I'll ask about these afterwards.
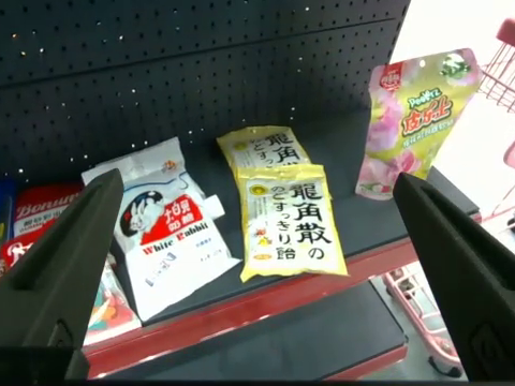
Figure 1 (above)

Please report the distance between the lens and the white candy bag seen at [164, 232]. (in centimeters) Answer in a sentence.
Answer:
In this image, the depth of the white candy bag seen at [164, 232] is roughly 43cm.
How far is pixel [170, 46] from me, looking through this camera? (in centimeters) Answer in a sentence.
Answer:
Looking through the camera, pixel [170, 46] is about 47cm away.
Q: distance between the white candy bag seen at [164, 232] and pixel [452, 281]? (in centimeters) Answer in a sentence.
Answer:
As the crow flies, the white candy bag seen at [164, 232] to pixel [452, 281] is 37cm.
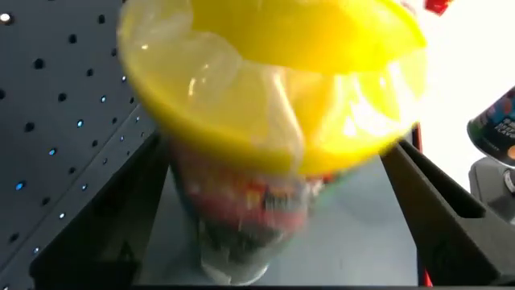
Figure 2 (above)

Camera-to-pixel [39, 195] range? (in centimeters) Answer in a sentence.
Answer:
The depth of pixel [39, 195] is 17cm.
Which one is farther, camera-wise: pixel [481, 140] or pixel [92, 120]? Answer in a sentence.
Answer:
From the camera's viewpoint, the farther of pixel [481, 140] and pixel [92, 120] is pixel [481, 140].
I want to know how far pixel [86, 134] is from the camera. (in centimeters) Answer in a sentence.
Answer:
From the viewpoint of this photo, pixel [86, 134] is 19cm away.
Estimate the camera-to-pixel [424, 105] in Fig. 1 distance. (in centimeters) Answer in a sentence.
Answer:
The z-distance from the camera to pixel [424, 105] in Fig. 1 is 46cm.
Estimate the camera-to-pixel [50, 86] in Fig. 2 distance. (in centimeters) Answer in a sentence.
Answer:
In camera coordinates, pixel [50, 86] in Fig. 2 has a depth of 15cm.
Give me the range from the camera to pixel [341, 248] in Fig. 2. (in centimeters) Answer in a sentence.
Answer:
Pixel [341, 248] in Fig. 2 is at a depth of 23cm.
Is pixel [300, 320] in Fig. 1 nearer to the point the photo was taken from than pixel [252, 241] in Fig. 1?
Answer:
No.
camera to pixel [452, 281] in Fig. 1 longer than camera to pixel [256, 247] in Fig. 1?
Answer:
No.
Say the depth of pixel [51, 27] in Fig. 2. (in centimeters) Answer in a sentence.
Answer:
The distance from the camera to pixel [51, 27] in Fig. 2 is 14cm.
